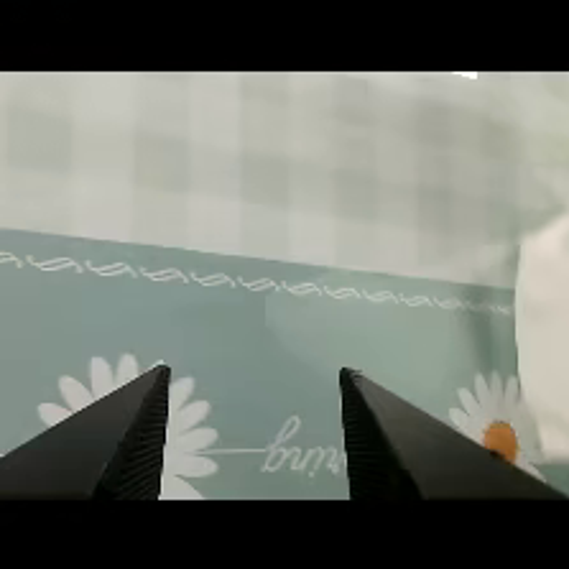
How far away does pixel (243, 95) sit from the point where this was shot? A rough figure will do. About 445 mm from the camera.
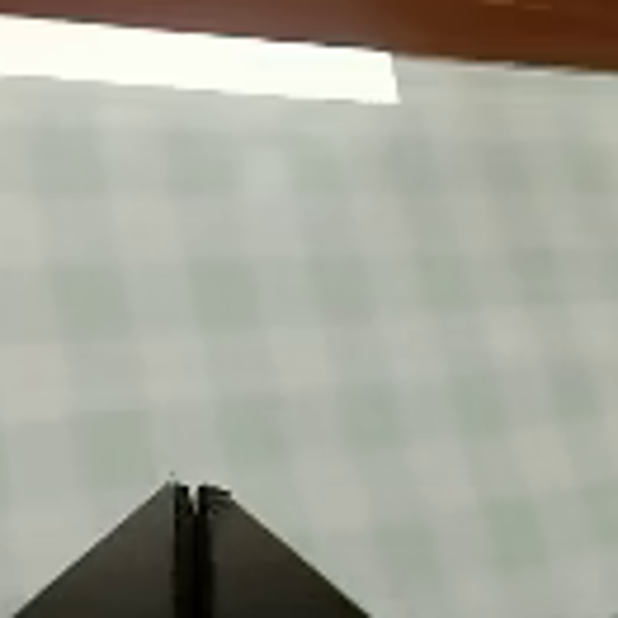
How far away does pixel (148, 143) sit from the point where this was shot? A rough figure will do. About 600 mm from the camera.
